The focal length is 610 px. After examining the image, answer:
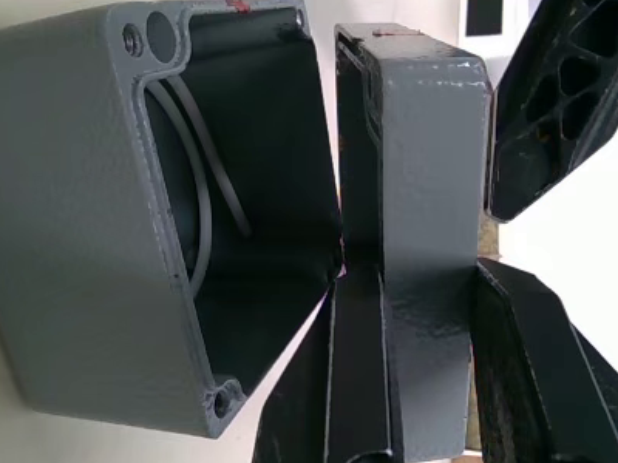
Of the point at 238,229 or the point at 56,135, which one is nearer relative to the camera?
the point at 56,135

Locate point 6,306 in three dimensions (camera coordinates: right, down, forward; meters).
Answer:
(-0.047, 0.012, 0.097)

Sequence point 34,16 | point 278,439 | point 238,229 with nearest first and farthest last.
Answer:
point 278,439, point 34,16, point 238,229

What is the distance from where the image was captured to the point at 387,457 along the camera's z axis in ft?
0.196

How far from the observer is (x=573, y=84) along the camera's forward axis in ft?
0.421

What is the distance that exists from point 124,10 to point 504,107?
0.085m

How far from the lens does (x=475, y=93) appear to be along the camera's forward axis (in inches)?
3.20

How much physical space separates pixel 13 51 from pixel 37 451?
2.56 inches

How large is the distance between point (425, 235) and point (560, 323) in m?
0.024

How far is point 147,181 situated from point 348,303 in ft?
0.105

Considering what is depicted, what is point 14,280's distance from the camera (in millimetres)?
95

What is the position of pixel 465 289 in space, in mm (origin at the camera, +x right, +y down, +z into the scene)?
(24, 9, 91)

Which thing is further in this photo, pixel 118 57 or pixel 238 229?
pixel 238 229

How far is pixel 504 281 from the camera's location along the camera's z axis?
0.265 ft

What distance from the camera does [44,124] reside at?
8.4 cm

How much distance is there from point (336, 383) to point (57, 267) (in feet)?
0.158

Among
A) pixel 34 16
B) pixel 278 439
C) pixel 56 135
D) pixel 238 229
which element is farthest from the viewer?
pixel 238 229

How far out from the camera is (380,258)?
9.4 cm

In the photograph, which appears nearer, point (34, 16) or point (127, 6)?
point (127, 6)

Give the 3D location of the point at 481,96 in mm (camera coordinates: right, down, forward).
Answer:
(23, -18, 81)

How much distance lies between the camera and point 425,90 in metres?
0.082

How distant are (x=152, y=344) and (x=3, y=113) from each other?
0.039 m

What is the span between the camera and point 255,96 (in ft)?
0.474
